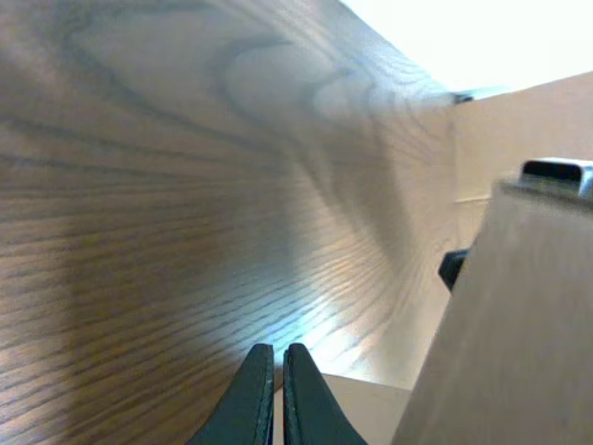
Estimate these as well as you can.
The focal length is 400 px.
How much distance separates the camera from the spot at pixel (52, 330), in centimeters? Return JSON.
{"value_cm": 14.4}
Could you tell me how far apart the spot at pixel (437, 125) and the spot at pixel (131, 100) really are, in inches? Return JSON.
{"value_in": 27.5}
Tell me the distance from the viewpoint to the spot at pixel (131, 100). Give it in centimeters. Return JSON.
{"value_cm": 17.7}
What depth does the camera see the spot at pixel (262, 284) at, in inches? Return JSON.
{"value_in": 10.3}
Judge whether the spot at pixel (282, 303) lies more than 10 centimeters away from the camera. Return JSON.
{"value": true}
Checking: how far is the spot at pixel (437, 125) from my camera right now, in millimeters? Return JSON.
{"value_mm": 771}
